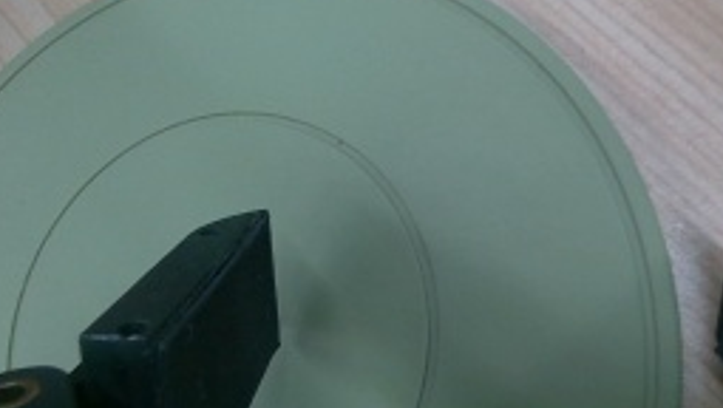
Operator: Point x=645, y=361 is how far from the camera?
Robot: 9.1 centimeters from the camera.
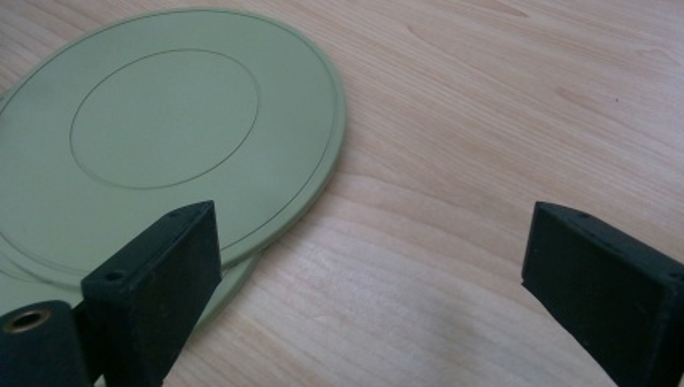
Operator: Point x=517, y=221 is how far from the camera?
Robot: 14.7 centimeters from the camera.
